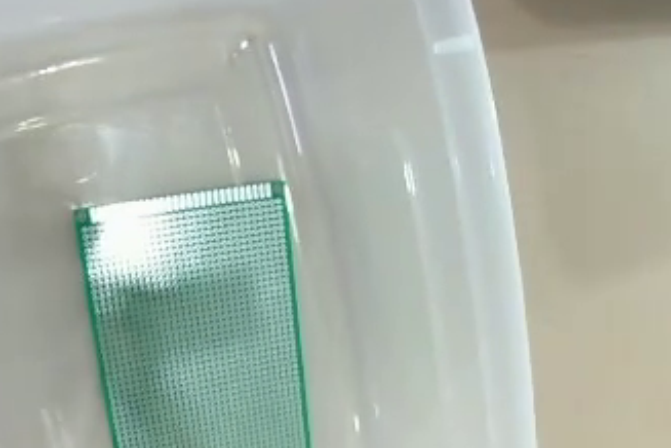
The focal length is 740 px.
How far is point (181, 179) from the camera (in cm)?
27.9
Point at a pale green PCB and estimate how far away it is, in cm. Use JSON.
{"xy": [193, 342], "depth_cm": 29.1}
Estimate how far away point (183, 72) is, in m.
0.271
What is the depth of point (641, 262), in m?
0.351
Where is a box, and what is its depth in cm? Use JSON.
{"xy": [470, 77], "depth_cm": 19.4}
